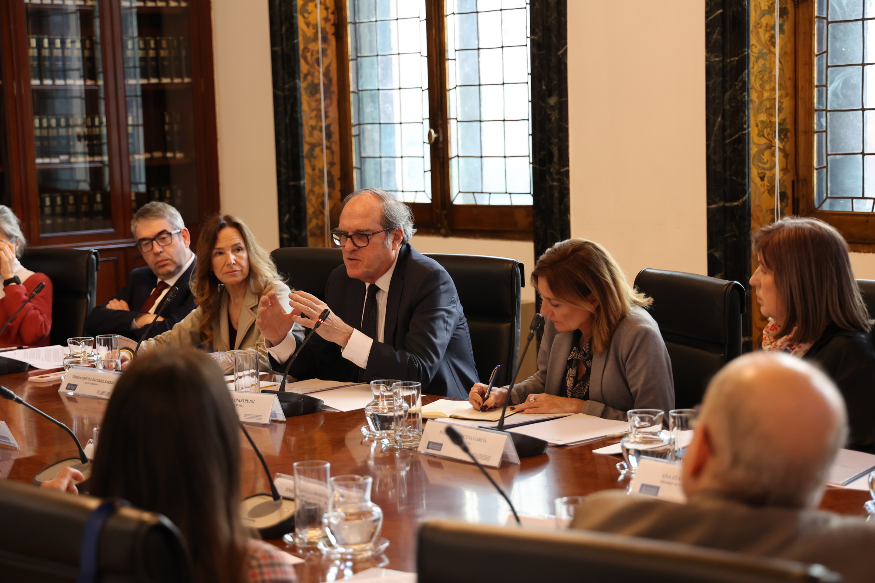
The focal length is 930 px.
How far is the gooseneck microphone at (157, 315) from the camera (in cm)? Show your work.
Edges: (176, 287), (133, 352)
Physical span parallel to the image plane ≈ 30.1 cm
Span in pixels = √((176 − 133)² + (352 − 287)²) = 78 px
Distance from the camera = focal length × physical span ÷ span in pixels = 930 × 30.1 ÷ 78 = 358.9 cm
